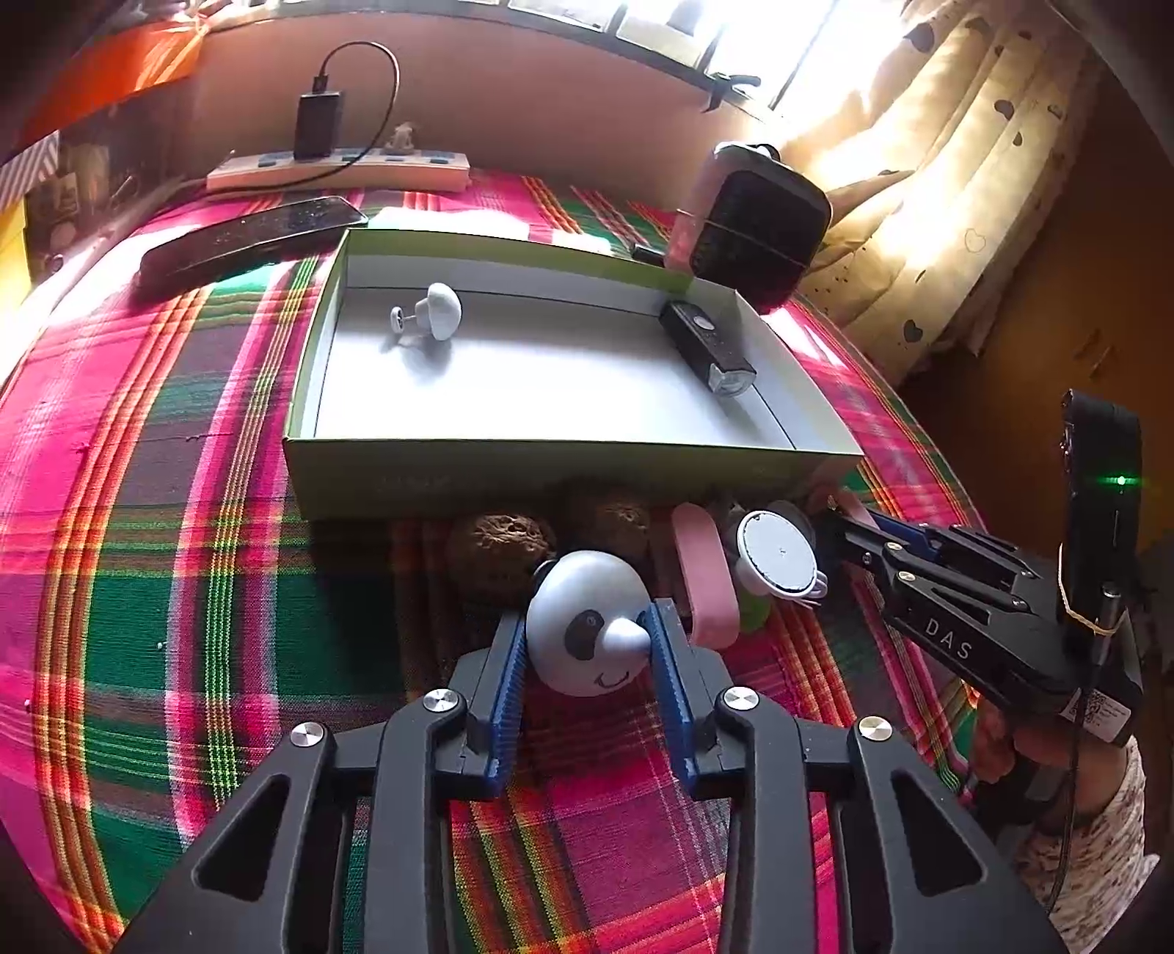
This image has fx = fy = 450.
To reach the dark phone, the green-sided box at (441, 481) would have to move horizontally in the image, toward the left.
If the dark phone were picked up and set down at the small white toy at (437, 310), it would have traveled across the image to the right.
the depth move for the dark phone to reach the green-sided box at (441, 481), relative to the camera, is closer
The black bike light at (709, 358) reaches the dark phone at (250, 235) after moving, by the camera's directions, 27.4 centimetres to the left, 8.8 centimetres up and 4.2 centimetres back.
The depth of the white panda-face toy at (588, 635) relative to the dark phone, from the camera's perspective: closer.
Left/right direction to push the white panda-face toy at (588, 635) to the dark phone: left.
